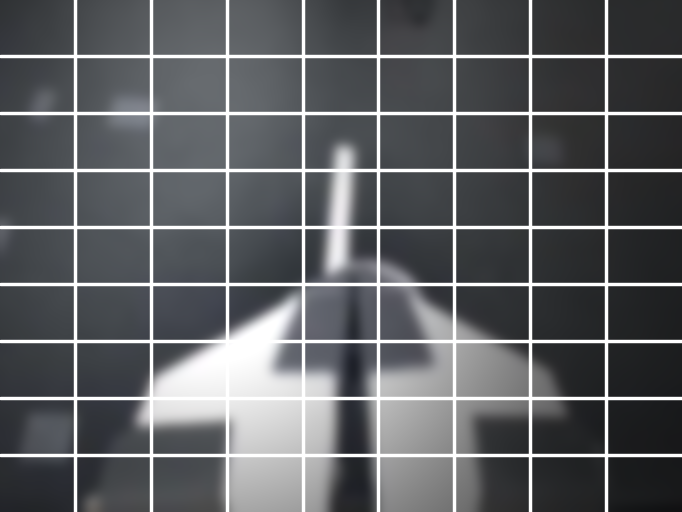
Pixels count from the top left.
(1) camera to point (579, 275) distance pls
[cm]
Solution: 32.0 cm.
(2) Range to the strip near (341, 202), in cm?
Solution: 32.9 cm.
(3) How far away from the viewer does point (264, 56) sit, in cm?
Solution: 37.2 cm.
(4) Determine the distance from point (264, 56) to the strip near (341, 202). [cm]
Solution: 10.3 cm.
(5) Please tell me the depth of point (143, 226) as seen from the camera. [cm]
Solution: 31.5 cm.
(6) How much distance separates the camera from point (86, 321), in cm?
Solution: 29.1 cm.
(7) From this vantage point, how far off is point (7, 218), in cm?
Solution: 31.2 cm.
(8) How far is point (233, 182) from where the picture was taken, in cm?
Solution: 33.1 cm.
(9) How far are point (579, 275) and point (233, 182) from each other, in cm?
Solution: 17.1 cm.
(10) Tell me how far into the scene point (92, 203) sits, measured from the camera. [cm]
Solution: 31.9 cm.
